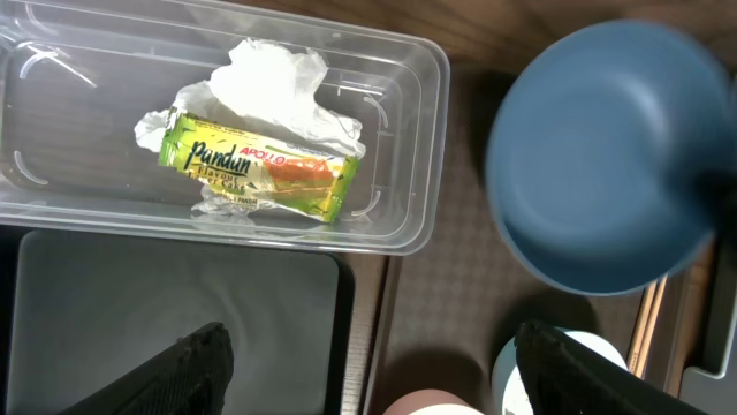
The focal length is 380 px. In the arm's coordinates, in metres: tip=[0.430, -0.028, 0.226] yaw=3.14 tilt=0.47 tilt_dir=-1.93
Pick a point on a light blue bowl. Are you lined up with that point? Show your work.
Light blue bowl: pixel (615, 128)
Where the gripper would land: (323, 241)
Gap right in the picture ≈ 0.257 m
Gap up in the picture ≈ 0.101 m
Picture right, in the arm's axes = (cos(yaw), sin(yaw)) = (cos(3.14), sin(3.14)) = (-1.000, 0.002)
Picture up, in the arm's axes = (-sin(yaw), cos(yaw)) = (-0.002, -1.000)
Move = gap right · picture right + gap up · picture up = 0.257 · (-1.000, 0.002) + 0.101 · (-0.002, -1.000) = (-0.257, -0.100) m
New position = tip + move = (0.430, -0.028) + (-0.257, -0.100) = (0.173, -0.128) m
Distance to move = √((-0.257)² + (-0.100)²) = 0.276 m
Lined up (within 0.02 m)? 0.276 ≥ 0.02, so no
